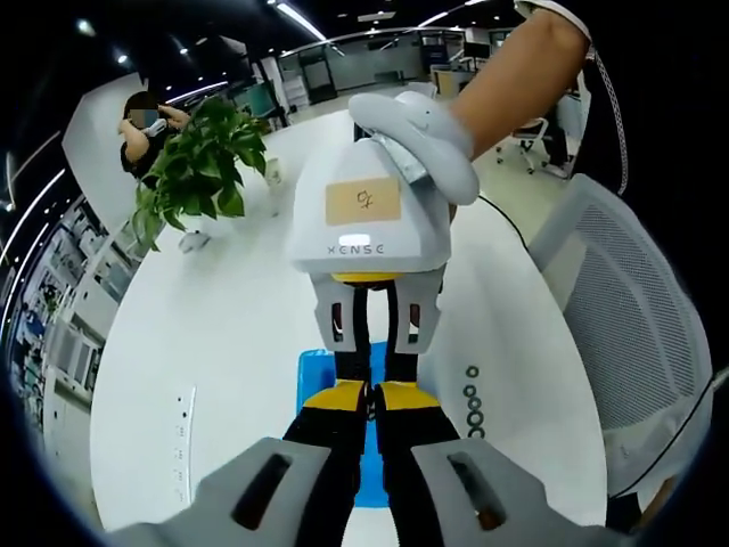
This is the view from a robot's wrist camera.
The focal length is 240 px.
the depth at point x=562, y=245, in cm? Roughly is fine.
Looks like 28 cm.
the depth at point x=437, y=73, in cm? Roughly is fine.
Looks like 340 cm.
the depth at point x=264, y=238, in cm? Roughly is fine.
Looks like 50 cm.
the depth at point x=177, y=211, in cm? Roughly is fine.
Looks like 37 cm.
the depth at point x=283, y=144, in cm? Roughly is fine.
Looks like 103 cm.
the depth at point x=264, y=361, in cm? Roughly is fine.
Looks like 30 cm.
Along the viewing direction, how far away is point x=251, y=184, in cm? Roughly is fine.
Roughly 75 cm from the viewpoint.
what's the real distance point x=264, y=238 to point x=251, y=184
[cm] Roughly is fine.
Close to 40 cm.
